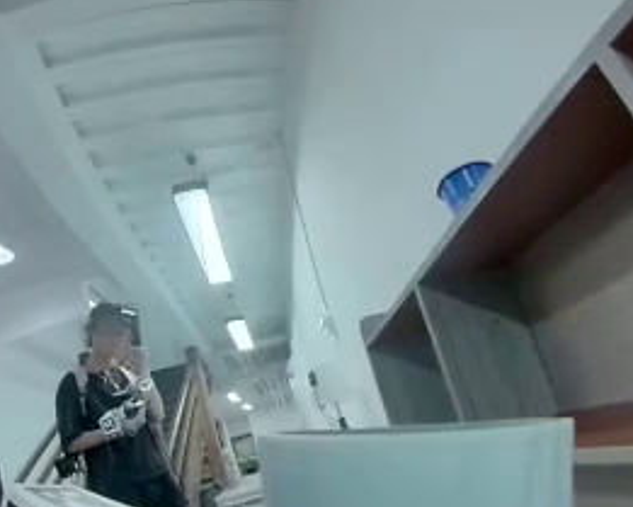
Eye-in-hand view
please estimate depth for the point at [343, 333]
Write numbers in words.
Answer:
one hundred fifty-six centimetres
From where this photo was taken, how far away is the point at [117, 207]? Write numbers in words.
Answer:
two hundred fifty centimetres
Depth check: is the point at [362, 149] in front of the point at [626, 180] from the camera's point of view?
Answer:
no
distance the point at [520, 309] and the point at [343, 333]
Write numbers in words.
Answer:
one hundred twenty centimetres
